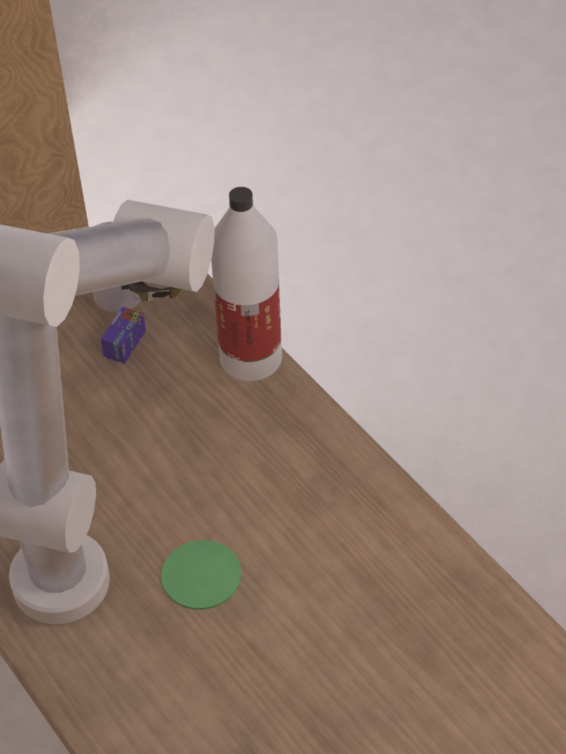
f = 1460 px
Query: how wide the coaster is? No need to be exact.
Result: 0.1 metres.
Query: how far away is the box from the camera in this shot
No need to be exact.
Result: 2.0 metres.
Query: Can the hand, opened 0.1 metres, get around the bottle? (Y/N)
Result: Y.
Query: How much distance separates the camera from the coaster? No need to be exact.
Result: 1.8 metres.
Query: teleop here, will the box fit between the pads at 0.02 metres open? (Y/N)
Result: N.
